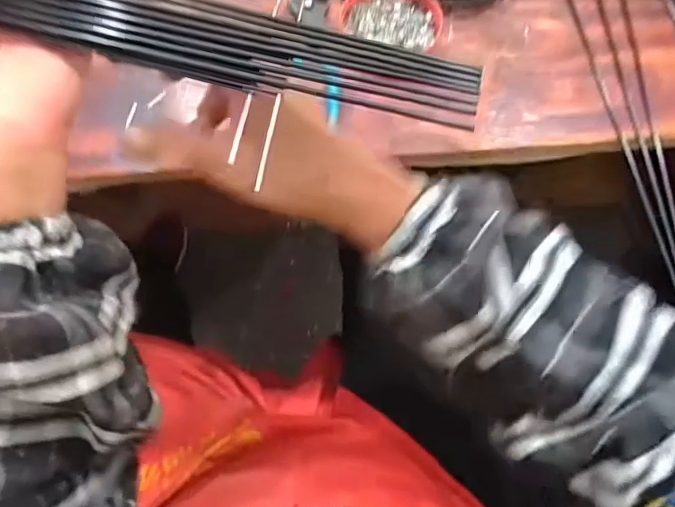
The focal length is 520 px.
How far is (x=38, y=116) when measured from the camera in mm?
201

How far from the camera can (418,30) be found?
0.41 m

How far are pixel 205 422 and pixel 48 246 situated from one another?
1.173ft

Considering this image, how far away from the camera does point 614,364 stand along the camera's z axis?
246 millimetres

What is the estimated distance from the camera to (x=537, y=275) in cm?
25.8

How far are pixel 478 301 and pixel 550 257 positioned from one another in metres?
0.06

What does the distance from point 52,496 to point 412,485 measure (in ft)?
0.76

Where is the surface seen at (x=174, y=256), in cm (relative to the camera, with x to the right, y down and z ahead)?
(-38.8, 0.4, 122.7)

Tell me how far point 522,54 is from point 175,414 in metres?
0.46

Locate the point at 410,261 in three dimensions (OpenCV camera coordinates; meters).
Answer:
(0.036, 0.003, 0.260)

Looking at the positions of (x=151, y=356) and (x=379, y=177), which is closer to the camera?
(x=379, y=177)

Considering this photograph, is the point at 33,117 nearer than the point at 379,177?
Yes

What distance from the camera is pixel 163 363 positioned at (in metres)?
0.57

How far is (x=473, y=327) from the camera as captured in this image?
0.24 meters

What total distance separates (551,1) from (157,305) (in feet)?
3.52

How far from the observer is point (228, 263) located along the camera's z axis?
4.241ft

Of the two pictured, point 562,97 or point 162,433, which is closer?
point 562,97

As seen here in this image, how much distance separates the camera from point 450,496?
39.7 centimetres

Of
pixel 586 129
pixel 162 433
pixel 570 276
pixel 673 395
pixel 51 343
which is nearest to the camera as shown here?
pixel 51 343

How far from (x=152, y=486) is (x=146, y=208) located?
0.83 metres

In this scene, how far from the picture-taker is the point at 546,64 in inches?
16.00

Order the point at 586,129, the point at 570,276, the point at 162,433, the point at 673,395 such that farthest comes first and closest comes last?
the point at 162,433
the point at 586,129
the point at 570,276
the point at 673,395

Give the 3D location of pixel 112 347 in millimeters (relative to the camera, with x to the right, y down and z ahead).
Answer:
(-93, 38, 216)
